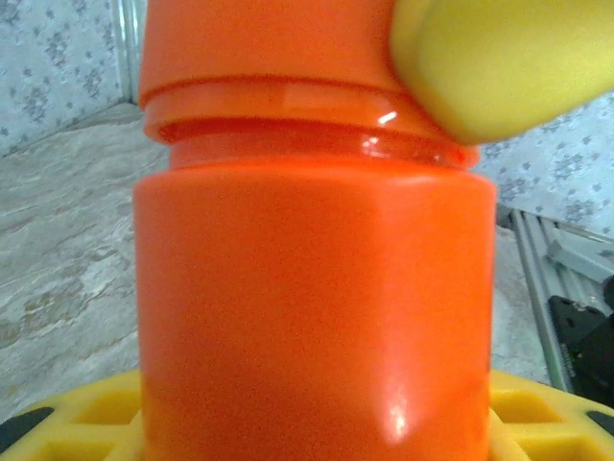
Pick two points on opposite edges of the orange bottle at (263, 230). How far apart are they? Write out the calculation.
Real size: about 5.3 cm
Endpoints: (135, 230), (493, 230)
Size in pixels = 493 - 135 = 358 px
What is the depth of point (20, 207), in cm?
42.4
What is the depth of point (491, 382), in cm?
7.1
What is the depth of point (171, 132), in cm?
5.5
